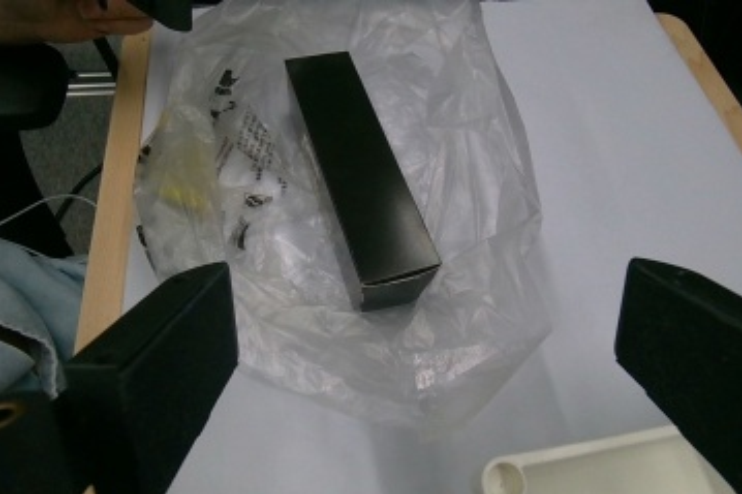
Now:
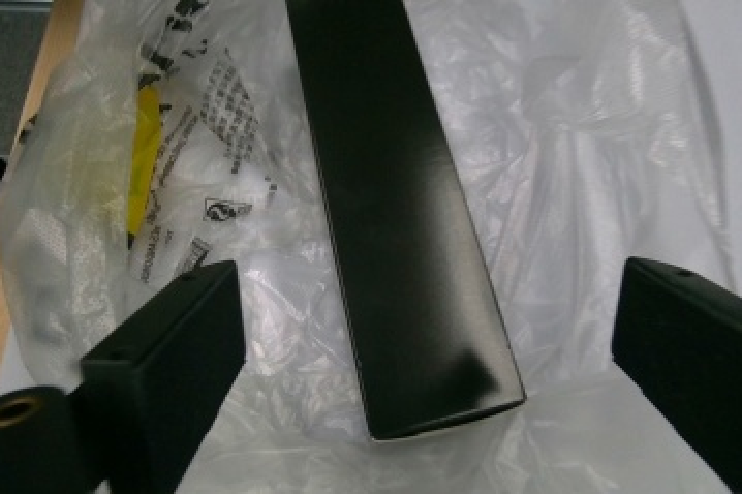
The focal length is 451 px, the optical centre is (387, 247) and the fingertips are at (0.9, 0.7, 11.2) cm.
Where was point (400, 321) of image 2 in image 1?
[371, 230]
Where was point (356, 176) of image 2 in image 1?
[340, 162]
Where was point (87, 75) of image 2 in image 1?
[180, 121]
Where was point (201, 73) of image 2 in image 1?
[236, 119]
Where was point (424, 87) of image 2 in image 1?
[375, 120]
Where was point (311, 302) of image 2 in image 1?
[315, 250]
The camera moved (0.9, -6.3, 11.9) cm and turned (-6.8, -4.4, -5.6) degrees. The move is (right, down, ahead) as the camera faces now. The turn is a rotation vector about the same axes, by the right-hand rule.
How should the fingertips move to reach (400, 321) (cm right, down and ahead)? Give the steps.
In image 1: (371, 230)
Lens distortion: small
Corrected for the turn = (371, 230) rotated by (6.8, 4.4, 5.6) degrees = (410, 176)
Shift in y = 176 - 321 = -145 px
Pixels from centre = 176 - 247 = -71 px
Depth = (focal length * move down - pixels from centre * move ahead) / shift = (451 * (-6.3) - (-71) * 11.9) / (-145) = (-2841.3 - (-844.9)) / (-145) = -1996.4 / (-145) = 13.8 cm
Right of the camera = (x - centre x) * depth / focal length = (400 - 387) * 13.8 / 451 = 0.4 cm
Down from the camera = (y - centre y) * depth / focal length = (321 - 247) * 13.8 / 451 = 2.3 cm
Offset = (right, down, depth) - fingertips = (0.4, 2.3, 13.8) - (0.9, 0.7, 11.2) = (-0.5, 1.6, 2.6) cm
Would the fingertips close on that exact spot? no
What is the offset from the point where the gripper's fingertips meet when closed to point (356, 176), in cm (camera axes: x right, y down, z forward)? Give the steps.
In image 1: (340, 162)
Lens distortion: small
Corrected for the turn = (340, 162) rotated by (6.8, 4.4, 5.6) degrees = (385, 103)
Shift in y = 103 - 176 = -73 px
Pixels from centre = 103 - 247 = -144 px
Depth = (focal length * move down - pixels from centre * move ahead) / shift = (451 * (-6.3) - (-144) * 11.9) / (-73) = (-2841.3 - (-1713.6)) / (-73) = -1127.7 / (-73) = 15.4 cm
Right of the camera = (x - centre x) * depth / focal length = (356 - 387) * 15.4 / 451 = -1.1 cm
Down from the camera = (y - centre y) * depth / focal length = (176 - 247) * 15.4 / 451 = -2.4 cm
Offset = (right, down, depth) - fingertips = (-1.1, -2.4, 15.4) - (0.9, 0.7, 11.2) = (-2.0, -3.1, 4.2) cm
Would the fingertips close on that exact spot? no
